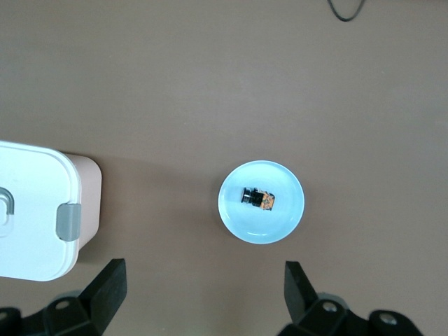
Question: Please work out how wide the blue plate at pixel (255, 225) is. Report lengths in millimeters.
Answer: 185 mm

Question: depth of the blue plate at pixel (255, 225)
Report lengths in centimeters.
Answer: 60.5 cm

